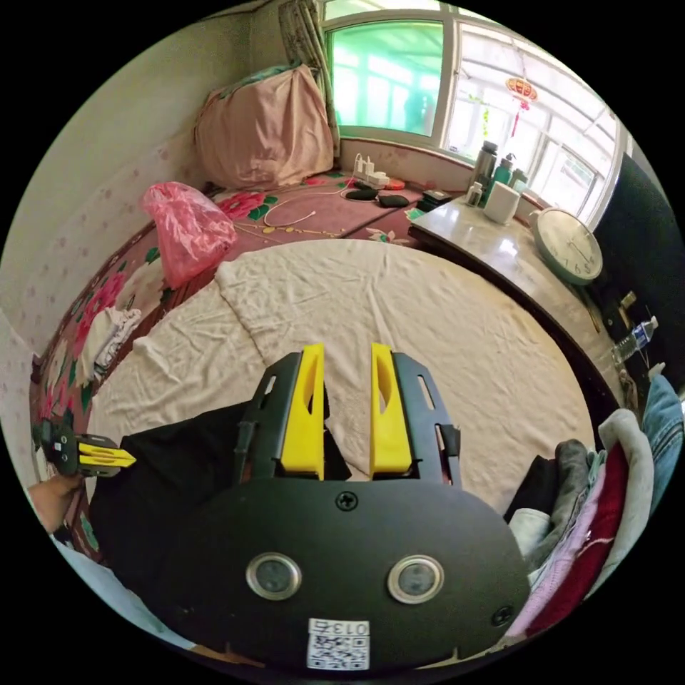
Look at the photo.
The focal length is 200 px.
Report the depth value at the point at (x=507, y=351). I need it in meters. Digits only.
0.292
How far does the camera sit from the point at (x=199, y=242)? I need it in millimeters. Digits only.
444
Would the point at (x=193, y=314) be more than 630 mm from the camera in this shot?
no
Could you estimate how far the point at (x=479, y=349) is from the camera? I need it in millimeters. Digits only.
293
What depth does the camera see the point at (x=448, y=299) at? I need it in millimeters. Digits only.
342
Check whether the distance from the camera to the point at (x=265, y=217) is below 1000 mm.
yes
